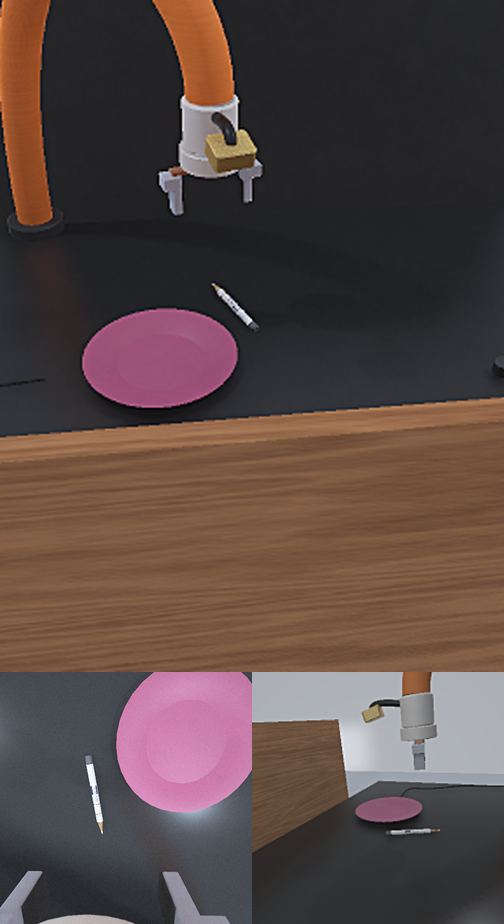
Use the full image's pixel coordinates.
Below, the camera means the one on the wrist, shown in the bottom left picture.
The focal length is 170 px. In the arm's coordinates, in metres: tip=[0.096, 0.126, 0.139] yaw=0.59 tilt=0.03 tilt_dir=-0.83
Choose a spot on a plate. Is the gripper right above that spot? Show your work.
Plate: pixel (190, 734)
Where the gripper would land: (110, 808)
Gap right in the picture ~ 0.112 m
Gap up in the picture ~ 0.110 m
Picture right, in the arm's axes = (cos(yaw), sin(yaw)) = (cos(0.59), sin(0.59)) = (0.831, 0.556)
Picture up, in the arm's axes = (-sin(yaw), cos(yaw)) = (-0.556, 0.831)
Move = gap right * picture right + gap up * picture up = 0.112 * (0.831, 0.556) + 0.110 * (-0.556, 0.831) = (0.032, 0.154) m
New position = tip + move = (0.096, 0.126) + (0.032, 0.154) = (0.128, 0.280) m
Distance to move = sqrt(0.032**2 + 0.154**2) = 0.157 m
Lined up (within 0.02 m)? 0.157 >= 0.02, so no
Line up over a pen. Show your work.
Pen: pixel (94, 790)
Where the gripper would land: (110, 808)
Gap right in the picture ~ -0.023 m
Gap up in the picture ~ 0.032 m
Picture right, in the arm's axes = (cos(yaw), sin(yaw)) = (cos(0.59), sin(0.59)) = (0.831, 0.556)
Picture up, in the arm's axes = (-sin(yaw), cos(yaw)) = (-0.556, 0.831)
Move = gap right * picture right + gap up * picture up = -0.023 * (0.831, 0.556) + 0.032 * (-0.556, 0.831) = (-0.037, 0.014) m
New position = tip + move = (0.096, 0.126) + (-0.037, 0.014) = (0.059, 0.140) m
Distance to move = sqrt((-0.037)**2 + 0.014**2) = 0.040 m
Lined up to begin with (within 0.02 m)? 0.040 >= 0.02, so no
